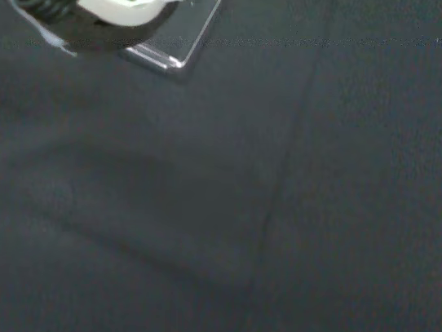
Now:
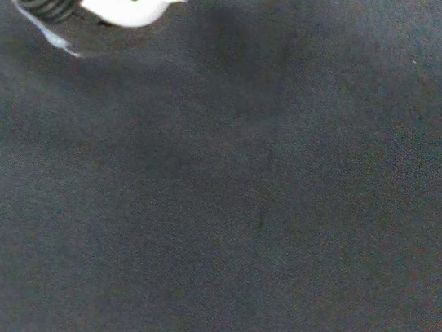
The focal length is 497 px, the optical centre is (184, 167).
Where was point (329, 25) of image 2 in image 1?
[291, 209]
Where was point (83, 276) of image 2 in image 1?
[148, 330]
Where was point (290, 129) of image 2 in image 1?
[264, 264]
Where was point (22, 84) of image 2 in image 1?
[126, 219]
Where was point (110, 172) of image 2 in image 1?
[167, 275]
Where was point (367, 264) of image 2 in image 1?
out of view
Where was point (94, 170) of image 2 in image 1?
[158, 272]
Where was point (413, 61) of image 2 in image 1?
[334, 236]
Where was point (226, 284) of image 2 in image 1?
out of view
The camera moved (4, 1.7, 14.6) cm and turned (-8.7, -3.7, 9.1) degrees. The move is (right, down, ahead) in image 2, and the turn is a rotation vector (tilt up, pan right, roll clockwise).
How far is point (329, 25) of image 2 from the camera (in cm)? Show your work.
Match in image 1: (291, 209)
Lens distortion: small
With the camera's turn undone = (291, 209) rotated by (8.7, 3.7, -9.1) degrees = (325, 113)
Disparity in y = 113 - 25 = 88 px
Pixels from centre = 113 - 167 = -54 px
Depth = (focal length · move down - pixels from centre · move ahead) / disparity = (497 · 1.7 - (-54) · 14.6) / 88 = (844.9 - (-788.4)) / 88 = 1633.3 / 88 = 18.6 cm
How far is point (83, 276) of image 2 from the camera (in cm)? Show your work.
Match in image 1: (148, 330)
Lens distortion: small
With the camera's turn undone = (148, 330) rotated by (8.7, 3.7, -9.1) degrees = (200, 251)
Disparity in x = 200 - 83 = 117 px
Pixels from centre = 200 - 184 = 16 px
Depth = (focal length · move right - pixels from centre · move ahead) / disparity = (497 · 4 - 16 · 14.6) / 117 = (1988 - 233.6) / 117 = 1754.4 / 117 = 15.0 cm
